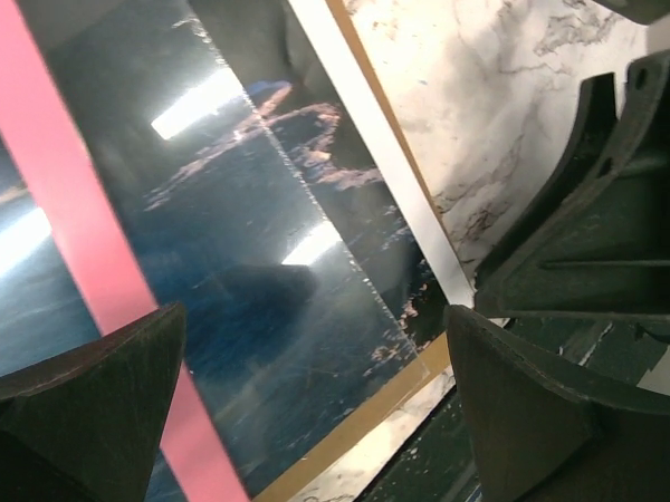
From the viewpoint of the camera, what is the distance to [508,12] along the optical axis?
256mm

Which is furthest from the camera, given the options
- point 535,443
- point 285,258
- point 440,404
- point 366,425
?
point 440,404

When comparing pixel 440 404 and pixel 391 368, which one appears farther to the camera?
pixel 440 404

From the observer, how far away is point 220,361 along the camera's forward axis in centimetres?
19.4

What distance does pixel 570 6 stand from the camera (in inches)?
10.85

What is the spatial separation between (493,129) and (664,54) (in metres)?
0.108

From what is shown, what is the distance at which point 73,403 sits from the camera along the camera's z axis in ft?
0.276

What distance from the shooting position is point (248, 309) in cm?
19.8

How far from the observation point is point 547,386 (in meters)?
0.080

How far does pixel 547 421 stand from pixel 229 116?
16.7 centimetres

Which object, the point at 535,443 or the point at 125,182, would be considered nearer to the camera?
the point at 535,443

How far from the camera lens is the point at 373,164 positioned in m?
0.223

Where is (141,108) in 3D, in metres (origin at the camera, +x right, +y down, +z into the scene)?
(-0.078, -0.057, 0.177)

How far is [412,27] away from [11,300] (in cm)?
22.2

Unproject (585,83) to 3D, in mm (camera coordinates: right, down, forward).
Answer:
(124, -83, 216)

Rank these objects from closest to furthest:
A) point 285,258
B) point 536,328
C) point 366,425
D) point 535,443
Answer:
1. point 535,443
2. point 285,258
3. point 366,425
4. point 536,328

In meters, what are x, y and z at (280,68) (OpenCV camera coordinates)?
(-0.025, -0.084, 0.202)

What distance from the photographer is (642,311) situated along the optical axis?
0.575ft

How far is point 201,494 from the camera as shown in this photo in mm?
192

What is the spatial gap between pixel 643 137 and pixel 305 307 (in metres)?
0.153

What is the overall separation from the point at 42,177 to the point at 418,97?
178mm

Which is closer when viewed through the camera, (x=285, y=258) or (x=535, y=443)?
(x=535, y=443)

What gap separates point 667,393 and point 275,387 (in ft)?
1.044
